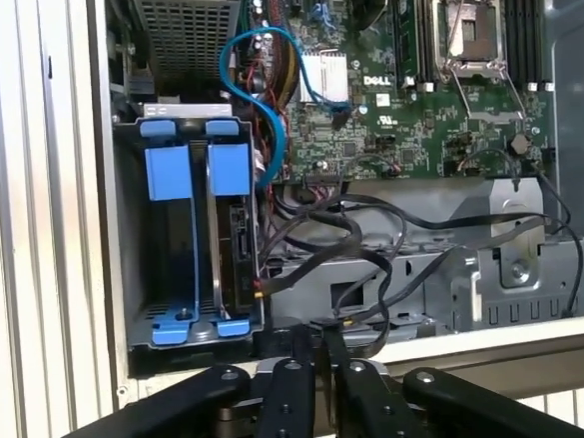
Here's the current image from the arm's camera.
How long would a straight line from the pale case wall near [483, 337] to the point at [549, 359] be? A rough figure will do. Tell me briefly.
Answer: Somewhere around 5 centimetres.
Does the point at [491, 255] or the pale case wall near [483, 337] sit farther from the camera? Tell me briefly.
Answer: The point at [491, 255] is further away.
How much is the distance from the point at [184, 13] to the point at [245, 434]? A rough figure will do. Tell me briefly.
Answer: Best guess: 20 centimetres.
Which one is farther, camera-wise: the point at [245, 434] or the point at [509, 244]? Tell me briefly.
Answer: The more distant is the point at [509, 244].
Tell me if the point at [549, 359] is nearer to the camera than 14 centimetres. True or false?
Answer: False.
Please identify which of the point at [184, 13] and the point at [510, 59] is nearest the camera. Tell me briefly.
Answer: The point at [184, 13], I think.
